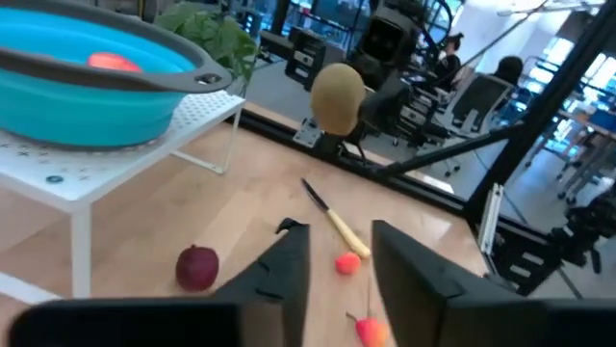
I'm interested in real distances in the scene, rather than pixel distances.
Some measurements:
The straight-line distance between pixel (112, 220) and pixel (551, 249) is 86.7 centimeters.
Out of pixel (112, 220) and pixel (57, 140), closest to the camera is pixel (57, 140).
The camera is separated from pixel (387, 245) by 8.8 centimeters.
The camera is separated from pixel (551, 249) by 70.7 centimeters.
